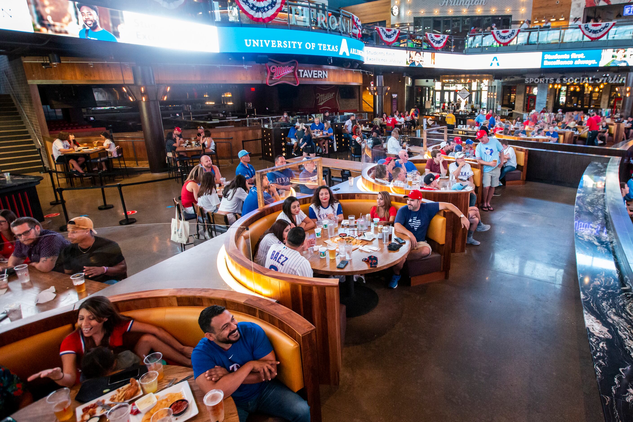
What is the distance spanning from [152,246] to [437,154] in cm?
571

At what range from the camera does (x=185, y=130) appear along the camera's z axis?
14273 millimetres

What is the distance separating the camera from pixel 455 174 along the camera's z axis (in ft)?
22.4

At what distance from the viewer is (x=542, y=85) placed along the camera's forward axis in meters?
21.5

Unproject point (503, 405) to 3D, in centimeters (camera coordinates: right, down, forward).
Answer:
(152, 158, 293)

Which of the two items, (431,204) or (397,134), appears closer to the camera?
(431,204)

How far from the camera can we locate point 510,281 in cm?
481

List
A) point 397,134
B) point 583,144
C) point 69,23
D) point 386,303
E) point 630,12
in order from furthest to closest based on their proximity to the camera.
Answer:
point 630,12, point 583,144, point 397,134, point 69,23, point 386,303

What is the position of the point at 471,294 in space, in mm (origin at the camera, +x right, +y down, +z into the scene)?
(1958, 1051, 4555)

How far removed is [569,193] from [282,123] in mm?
9593

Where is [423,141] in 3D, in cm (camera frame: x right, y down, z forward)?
(313, -203, 1059)

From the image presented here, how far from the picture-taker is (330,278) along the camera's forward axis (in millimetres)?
2957

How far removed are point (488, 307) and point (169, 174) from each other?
10379 mm

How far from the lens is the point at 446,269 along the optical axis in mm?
4883

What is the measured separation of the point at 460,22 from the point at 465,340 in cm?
2608

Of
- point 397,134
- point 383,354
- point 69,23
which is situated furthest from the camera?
point 397,134

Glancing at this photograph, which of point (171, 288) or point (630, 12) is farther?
point (630, 12)

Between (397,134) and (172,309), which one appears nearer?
(172,309)

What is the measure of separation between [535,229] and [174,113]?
18.6m

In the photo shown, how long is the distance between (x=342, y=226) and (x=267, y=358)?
2.44 metres

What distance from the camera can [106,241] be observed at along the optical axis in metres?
3.75

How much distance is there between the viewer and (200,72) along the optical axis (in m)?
13.5

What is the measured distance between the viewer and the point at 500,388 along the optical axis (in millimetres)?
3084
